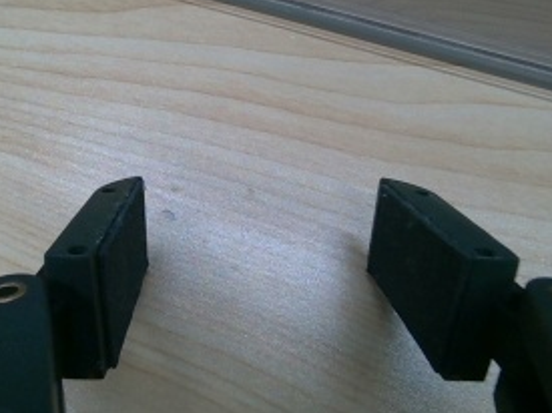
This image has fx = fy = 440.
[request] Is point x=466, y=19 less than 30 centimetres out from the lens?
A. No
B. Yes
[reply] B
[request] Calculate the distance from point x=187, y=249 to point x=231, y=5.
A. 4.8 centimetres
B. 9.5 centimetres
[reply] B
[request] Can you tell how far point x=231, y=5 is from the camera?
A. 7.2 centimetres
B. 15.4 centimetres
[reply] B
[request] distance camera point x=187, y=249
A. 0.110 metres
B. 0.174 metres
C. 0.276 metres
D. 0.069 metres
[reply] A
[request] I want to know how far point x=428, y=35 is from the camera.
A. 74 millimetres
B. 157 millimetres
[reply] B
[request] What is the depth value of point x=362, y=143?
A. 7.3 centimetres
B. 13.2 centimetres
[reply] B
